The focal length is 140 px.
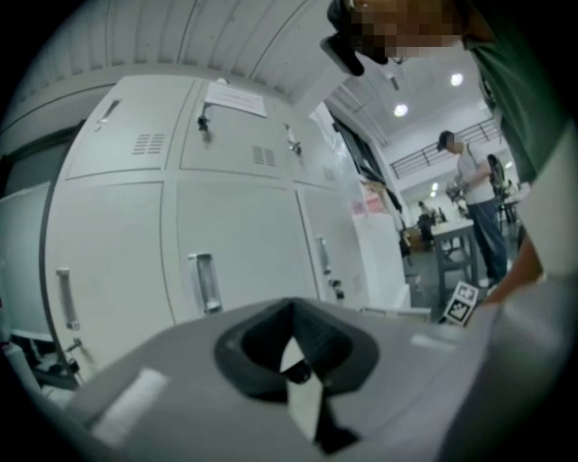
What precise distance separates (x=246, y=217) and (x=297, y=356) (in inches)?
13.91

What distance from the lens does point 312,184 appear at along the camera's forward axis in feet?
1.44

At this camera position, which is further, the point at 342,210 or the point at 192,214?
the point at 342,210

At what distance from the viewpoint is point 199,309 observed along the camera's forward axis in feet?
0.61

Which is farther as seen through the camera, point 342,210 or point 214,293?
point 342,210

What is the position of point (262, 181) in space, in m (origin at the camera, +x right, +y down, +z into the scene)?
(-0.070, -0.125, 0.329)

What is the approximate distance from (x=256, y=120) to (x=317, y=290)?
0.56 m

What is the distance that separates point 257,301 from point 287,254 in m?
0.13

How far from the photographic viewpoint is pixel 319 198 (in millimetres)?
442

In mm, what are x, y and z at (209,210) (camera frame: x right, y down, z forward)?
(-157, -40, 240)

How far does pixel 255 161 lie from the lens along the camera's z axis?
0.33 meters

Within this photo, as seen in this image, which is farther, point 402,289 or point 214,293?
point 402,289

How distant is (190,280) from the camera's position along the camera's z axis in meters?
0.19

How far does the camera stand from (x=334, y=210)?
1.553 ft

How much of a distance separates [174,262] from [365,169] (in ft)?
13.17

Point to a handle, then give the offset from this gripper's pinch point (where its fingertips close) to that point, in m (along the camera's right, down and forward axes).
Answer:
(205, 281), offset (-0.155, 0.035, 0.097)

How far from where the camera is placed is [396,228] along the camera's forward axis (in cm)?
122.6

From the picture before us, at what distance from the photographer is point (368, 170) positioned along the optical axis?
3.21m
